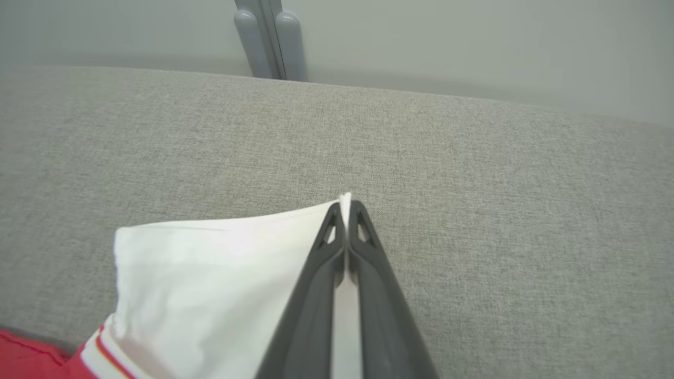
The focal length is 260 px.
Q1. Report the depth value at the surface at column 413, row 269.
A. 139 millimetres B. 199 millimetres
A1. A

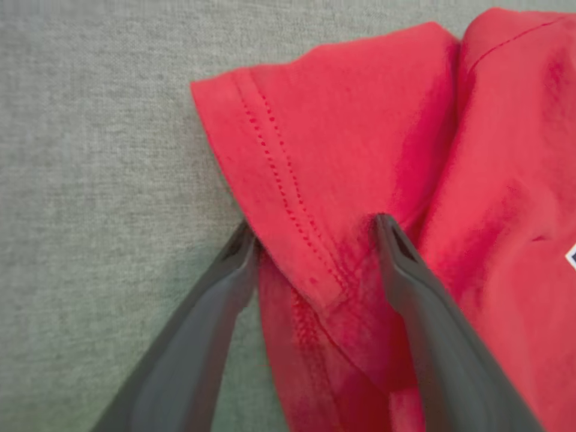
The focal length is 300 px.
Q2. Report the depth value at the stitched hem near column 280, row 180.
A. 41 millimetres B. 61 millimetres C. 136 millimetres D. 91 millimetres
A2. D

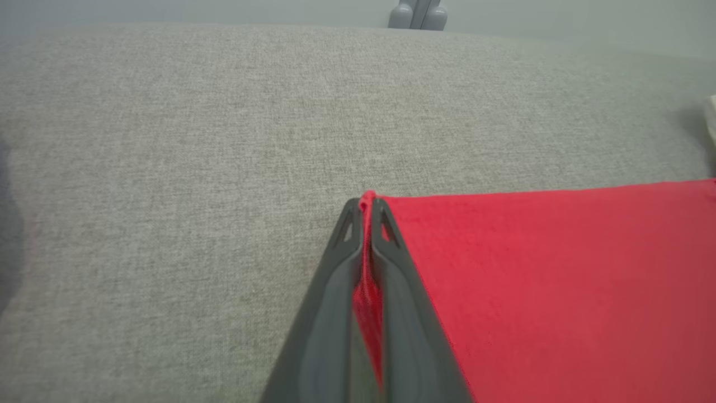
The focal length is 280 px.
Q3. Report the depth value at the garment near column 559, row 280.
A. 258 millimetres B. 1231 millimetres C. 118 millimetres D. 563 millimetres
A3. C

